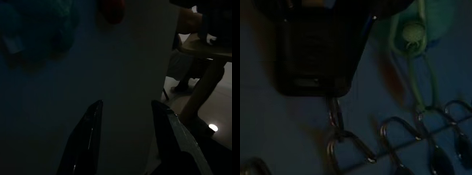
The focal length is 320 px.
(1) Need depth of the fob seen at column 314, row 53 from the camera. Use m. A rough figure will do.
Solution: The depth is 0.11 m.
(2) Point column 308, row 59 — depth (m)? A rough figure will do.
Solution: It's roughly 0.11 m from the lens.
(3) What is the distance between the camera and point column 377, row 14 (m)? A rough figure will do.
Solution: Point column 377, row 14 sits about 0.10 m away.
